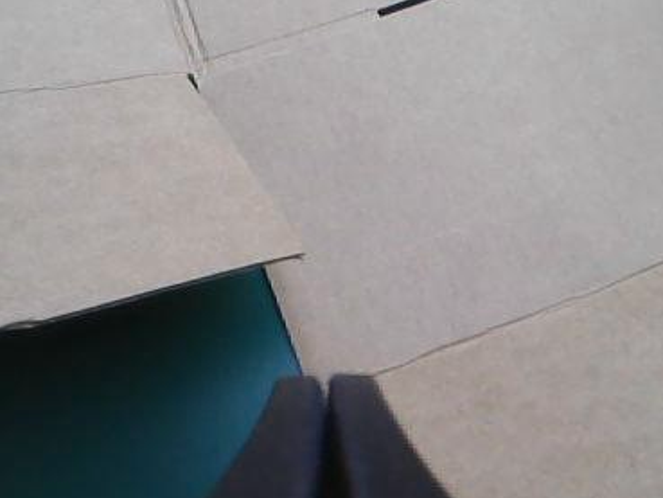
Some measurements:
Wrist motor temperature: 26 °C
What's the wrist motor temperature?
The wrist motor is at 26 °C.
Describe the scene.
Pale brown cardboard panels fill most of the view, with thin lines and a few dark gaps between them. A dark teal area shows at the lower left. The tips of two dark, blurry gripper fingers reach in from the bottom.
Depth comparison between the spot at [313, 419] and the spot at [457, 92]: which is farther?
the spot at [457, 92]
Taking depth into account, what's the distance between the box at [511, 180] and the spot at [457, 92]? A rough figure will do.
3 centimeters
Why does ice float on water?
Ice floats because it is less dense than liquid water.
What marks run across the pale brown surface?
Thin, dark lines
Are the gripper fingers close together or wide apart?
Close together
